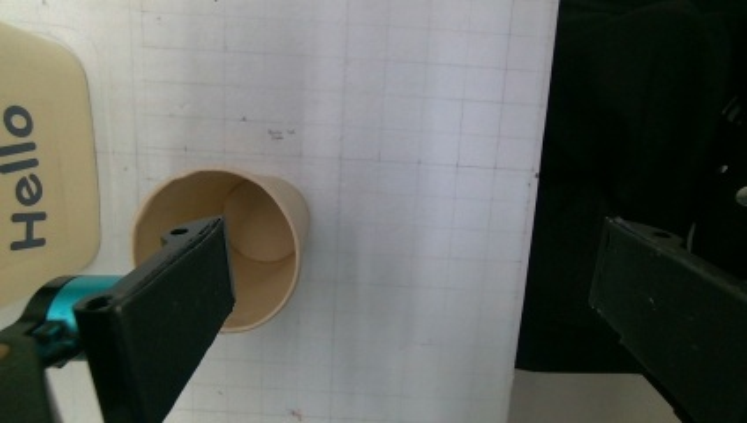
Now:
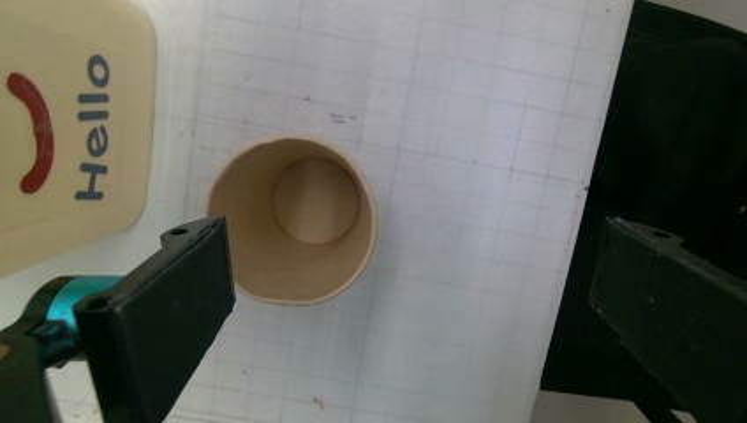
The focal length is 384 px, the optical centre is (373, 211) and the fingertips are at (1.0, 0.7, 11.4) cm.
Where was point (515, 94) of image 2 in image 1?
[451, 89]
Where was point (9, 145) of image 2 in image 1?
out of view
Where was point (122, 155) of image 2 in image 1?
[63, 198]
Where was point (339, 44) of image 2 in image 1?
[267, 61]
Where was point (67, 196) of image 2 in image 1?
[0, 249]
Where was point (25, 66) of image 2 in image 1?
out of view
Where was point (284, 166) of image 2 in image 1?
[227, 189]
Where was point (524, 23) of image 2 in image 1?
[451, 16]
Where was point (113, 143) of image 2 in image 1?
[49, 188]
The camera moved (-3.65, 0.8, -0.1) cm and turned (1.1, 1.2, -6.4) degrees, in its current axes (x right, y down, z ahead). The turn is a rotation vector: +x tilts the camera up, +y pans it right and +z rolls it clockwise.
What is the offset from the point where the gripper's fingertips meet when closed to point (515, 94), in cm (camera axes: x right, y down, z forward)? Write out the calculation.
Same point in image 1: (451, 89)
Lens distortion: small
Corrected for the turn = (451, 89) rotated by (-1.1, -1.2, 6.4) degrees = (455, 106)
Shift in x = 455 - 515 = -60 px
Pixels from centre = 455 - 373 = 82 px
Depth = (focal length · move right - pixels from centre · move ahead) / shift = (384 · (-3.65) - 82 · (-0.1)) / (-60) = (-1401.6 - (-8.2)) / (-60) = -1393.4 / (-60) = 23.2 cm
Right of the camera = (x - centre x) · depth / focal length = (515 - 373) · 23.2 / 384 = 8.6 cm
Down from the camera = (y - centre y) · depth / focal length = (94 - 211) · 23.2 / 384 = -7.1 cm
Offset = (right, down, depth) - fingertips = (8.6, -7.1, 23.2) - (1.0, 0.7, 11.4) = (7.6, -7.8, 11.8) cm
Would closing now pinch that exact spot? no
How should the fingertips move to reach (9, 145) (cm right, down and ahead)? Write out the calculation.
Same point in image 1: out of view, so can't triangulate
Depth ≈ 13.7 cm
Right of the camera = (x - centre x) · depth / focal length = (9 - 373) · 13.7 / 384 = -13.0 cm
Down from the camera = (y - centre y) · depth / focal length = (145 - 211) · 13.7 / 384 = -2.4 cm
Offset = (right, down, depth) - fingertips = (-13.0, -2.4, 13.7) - (1.0, 0.7, 11.4) = (-14.0, -3.1, 2.3) cm
Would closing now pinch that exact spot? no
